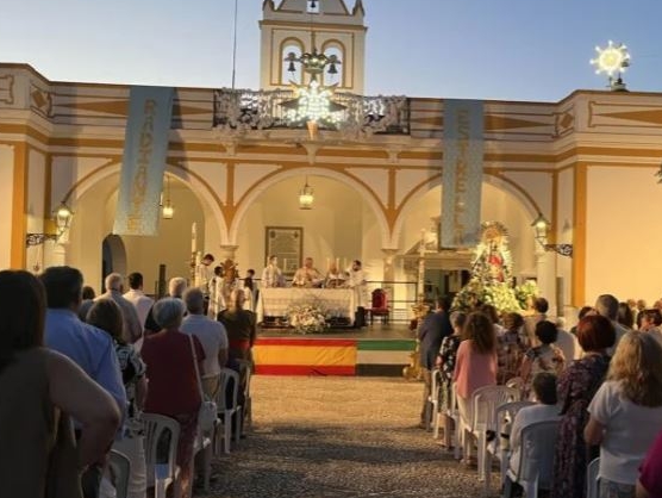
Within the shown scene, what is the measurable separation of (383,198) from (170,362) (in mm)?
13739

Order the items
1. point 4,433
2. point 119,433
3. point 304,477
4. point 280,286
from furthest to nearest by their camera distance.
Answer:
1. point 280,286
2. point 304,477
3. point 119,433
4. point 4,433

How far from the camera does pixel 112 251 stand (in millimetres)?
23747

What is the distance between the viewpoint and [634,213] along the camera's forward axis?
17.7 metres

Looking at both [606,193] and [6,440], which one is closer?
[6,440]

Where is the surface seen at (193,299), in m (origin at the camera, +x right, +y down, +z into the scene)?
(-1.09, 0.40, 6.34)

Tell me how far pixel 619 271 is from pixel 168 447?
1474cm

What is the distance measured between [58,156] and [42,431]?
17.0 meters

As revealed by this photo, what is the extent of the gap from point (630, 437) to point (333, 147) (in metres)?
15.2

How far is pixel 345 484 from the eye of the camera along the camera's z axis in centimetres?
638

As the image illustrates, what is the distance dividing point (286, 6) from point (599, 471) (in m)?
21.6

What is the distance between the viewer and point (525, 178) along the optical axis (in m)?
18.6

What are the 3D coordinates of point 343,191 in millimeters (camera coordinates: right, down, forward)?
(352, -1610, 22227)

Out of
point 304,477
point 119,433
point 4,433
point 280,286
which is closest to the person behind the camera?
point 4,433

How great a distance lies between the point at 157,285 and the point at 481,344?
18.3 m

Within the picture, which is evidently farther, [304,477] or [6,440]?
[304,477]

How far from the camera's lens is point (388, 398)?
11.4m

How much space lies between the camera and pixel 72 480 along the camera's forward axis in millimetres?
2194

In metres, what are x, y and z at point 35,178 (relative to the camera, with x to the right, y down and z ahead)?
(-6.42, -1.54, 17.56)

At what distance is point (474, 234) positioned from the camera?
18.0 metres

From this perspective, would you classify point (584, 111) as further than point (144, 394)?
Yes

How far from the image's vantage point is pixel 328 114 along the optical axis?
18.0 meters

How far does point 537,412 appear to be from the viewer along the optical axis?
4953 millimetres
